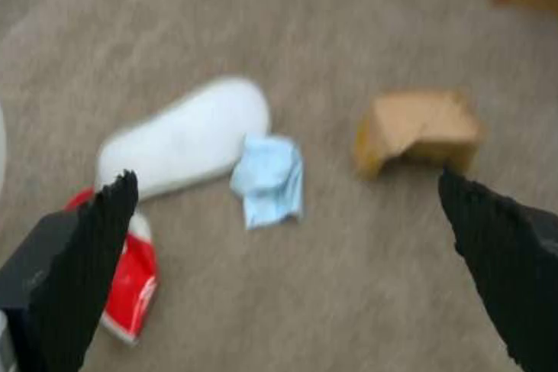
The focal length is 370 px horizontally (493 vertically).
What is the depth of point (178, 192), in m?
0.522
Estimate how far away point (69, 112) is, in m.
0.619
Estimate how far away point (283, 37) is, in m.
0.726
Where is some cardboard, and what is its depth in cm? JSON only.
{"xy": [428, 127], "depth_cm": 48.3}
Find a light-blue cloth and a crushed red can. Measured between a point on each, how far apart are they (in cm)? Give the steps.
Light-blue cloth: pixel (268, 170), depth: about 50.4 cm
Crushed red can: pixel (136, 273), depth: about 42.3 cm
Offset across the image: about 17.8 cm
Depth offset = 50.4 - 42.3 = 8.1 cm
Distance = sqrt(offset across the image^2 + depth offset^2) = sqrt(17.8^2 + 8.1^2) = 19.6 cm
